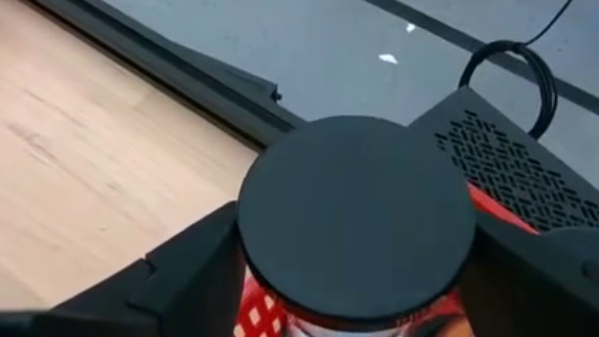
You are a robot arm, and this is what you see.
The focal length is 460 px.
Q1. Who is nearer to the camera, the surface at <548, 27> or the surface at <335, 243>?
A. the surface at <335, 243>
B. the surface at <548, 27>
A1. A.

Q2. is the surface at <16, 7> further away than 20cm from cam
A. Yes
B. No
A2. A.

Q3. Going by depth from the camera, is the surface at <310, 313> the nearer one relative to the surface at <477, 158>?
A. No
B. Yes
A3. B.

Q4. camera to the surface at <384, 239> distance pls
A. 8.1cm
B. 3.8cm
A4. A.

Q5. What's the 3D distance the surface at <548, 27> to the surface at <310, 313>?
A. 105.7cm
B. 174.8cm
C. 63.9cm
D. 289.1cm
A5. B.

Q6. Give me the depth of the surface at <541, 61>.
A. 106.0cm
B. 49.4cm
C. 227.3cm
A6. A.

